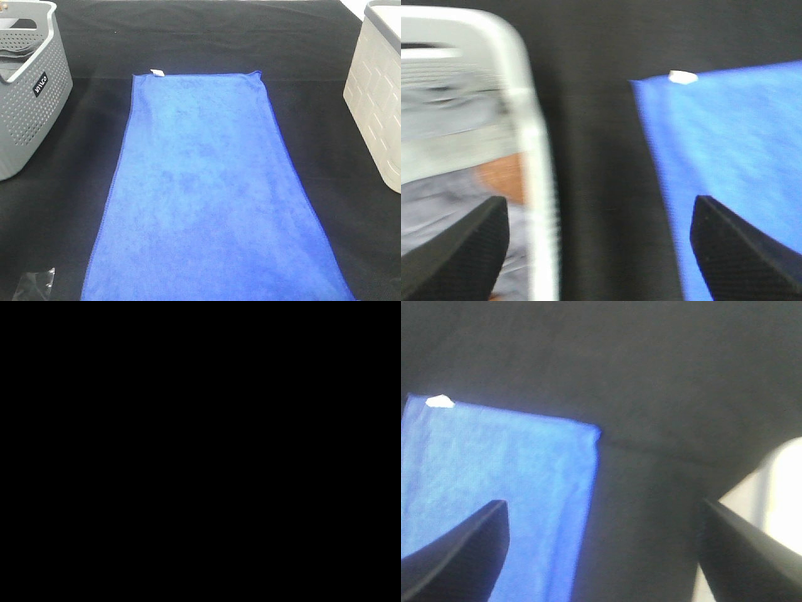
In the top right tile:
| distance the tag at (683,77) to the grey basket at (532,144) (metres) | 0.263 |
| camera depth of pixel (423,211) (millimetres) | 345 |
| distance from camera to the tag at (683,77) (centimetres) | 44.3 |
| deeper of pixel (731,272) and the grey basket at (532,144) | grey basket at (532,144) |
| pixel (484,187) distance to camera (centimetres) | 35.6 |
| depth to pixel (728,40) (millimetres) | 461 |
